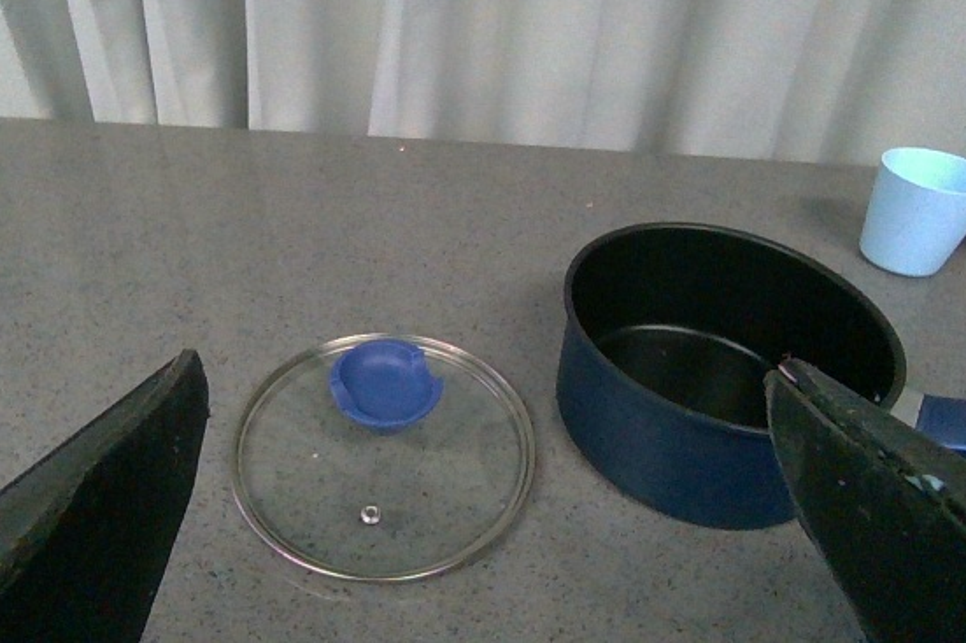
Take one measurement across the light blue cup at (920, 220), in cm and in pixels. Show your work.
Physical size ≈ 10.5 cm
Endpoints: (907, 274), (938, 151)
Size in the image = sqrt((938 - 907)^2 + (274 - 151)^2) = 127 px
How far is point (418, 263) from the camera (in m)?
0.547
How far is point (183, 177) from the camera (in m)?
0.667
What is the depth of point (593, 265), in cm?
42.5
